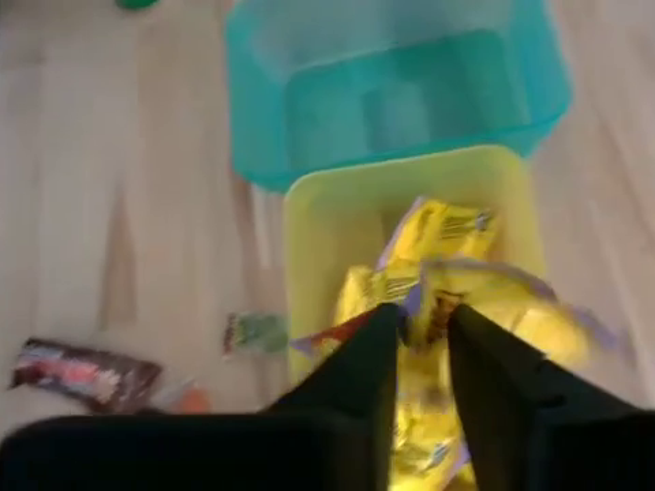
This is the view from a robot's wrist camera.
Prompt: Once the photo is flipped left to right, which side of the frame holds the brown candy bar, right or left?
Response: Right

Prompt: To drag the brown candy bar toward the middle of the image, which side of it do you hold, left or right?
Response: Right

